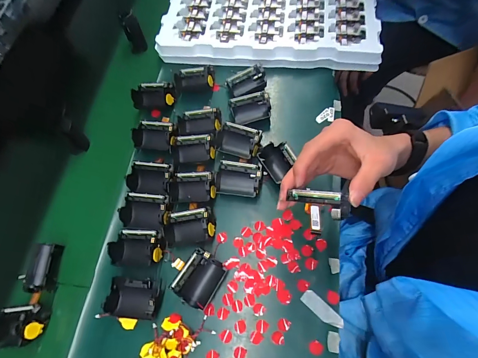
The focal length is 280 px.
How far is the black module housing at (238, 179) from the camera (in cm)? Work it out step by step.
Opposite edges: (215, 176), (261, 182)
Actual size ≈ 7.5 cm
Size in the image = √((261 − 215)² + (182 − 176)²) = 46 px
Distance from the camera = focal length × actual size ÷ size in the image = 280 × 7.5 ÷ 46 = 45.7 cm
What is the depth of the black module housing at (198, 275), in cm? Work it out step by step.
Opposite edges: (215, 258), (184, 301)
Actual size ≈ 7.5 cm
Size in the image = √((215 − 184)² + (301 − 258)²) = 53 px
Distance from the camera = focal length × actual size ÷ size in the image = 280 × 7.5 ÷ 53 = 39.6 cm
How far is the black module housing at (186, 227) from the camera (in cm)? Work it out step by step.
Opposite edges: (163, 228), (216, 228)
Actual size ≈ 7.9 cm
Size in the image = 216 − 163 = 53 px
Distance from the camera = focal length × actual size ÷ size in the image = 280 × 7.9 ÷ 53 = 41.7 cm
